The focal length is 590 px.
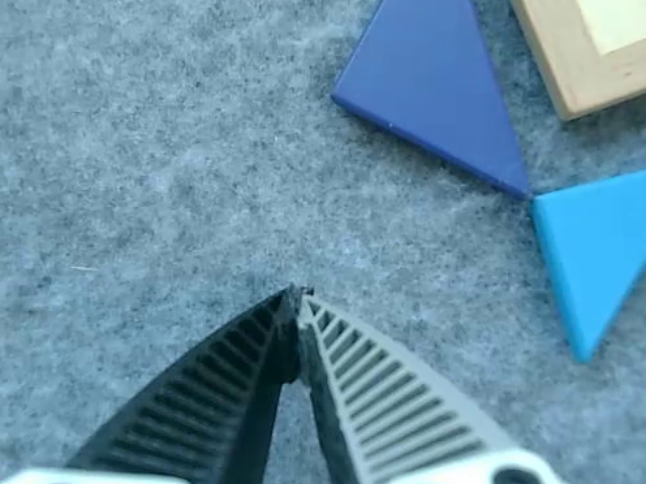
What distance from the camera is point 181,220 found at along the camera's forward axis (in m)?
0.140

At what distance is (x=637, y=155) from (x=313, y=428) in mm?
91

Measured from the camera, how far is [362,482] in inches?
3.01

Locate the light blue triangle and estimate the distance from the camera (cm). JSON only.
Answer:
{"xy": [604, 243], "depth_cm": 11.3}

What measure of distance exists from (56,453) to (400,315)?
89 millimetres

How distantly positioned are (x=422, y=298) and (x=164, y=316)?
0.198 ft

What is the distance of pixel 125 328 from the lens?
0.465 ft

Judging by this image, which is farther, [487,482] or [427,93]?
[427,93]

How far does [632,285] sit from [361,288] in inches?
2.12

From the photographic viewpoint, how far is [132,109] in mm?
142

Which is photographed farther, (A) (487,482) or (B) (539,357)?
(B) (539,357)

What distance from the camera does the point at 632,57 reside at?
113mm

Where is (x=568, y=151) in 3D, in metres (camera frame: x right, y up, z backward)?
(0.052, 0.019, -0.124)

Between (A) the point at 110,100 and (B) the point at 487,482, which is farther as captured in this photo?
(A) the point at 110,100

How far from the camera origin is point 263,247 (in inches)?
5.34

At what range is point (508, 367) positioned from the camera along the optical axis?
12.5 cm

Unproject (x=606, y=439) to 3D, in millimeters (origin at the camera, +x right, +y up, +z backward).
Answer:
(57, -40, -121)

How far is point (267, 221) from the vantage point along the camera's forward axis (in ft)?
0.445

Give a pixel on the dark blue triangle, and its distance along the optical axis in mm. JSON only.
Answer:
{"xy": [435, 76], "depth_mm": 120}
